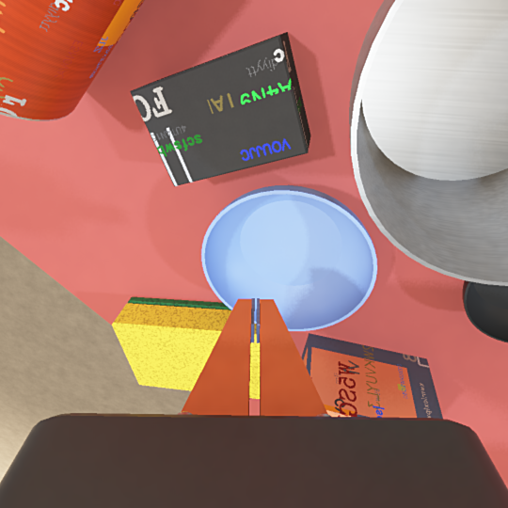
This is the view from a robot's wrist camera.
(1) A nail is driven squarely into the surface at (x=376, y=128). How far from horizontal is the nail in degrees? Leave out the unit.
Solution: 90
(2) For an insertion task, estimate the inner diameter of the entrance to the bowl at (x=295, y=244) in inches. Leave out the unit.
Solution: 3.4
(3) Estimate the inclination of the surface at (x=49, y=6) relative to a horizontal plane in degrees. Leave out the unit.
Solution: 45
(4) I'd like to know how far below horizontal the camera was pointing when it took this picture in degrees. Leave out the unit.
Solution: 53
